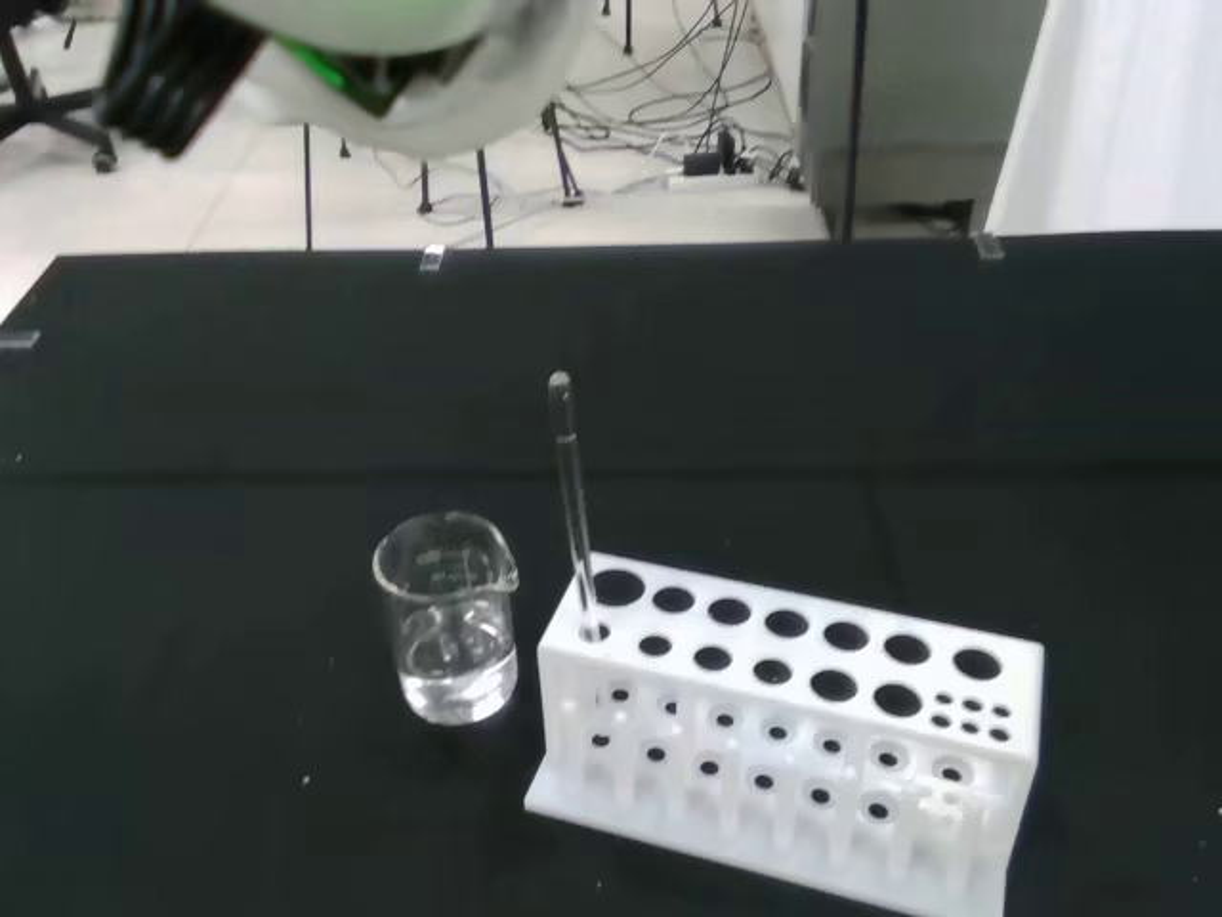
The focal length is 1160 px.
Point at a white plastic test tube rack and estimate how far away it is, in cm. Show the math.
Position in the image: (842, 749)
Opposite edges: (542, 689), (1028, 790)
Apparent size = sqrt((1028 - 542)^2 + (790 - 689)^2) = 496 px
Real size: about 22.7 cm
Distance = focal length * real size / apparent size = 1160 * 22.7 / 496 = 53.1 cm
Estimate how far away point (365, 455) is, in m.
0.826
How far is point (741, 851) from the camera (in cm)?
55.8
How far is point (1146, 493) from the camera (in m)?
0.766
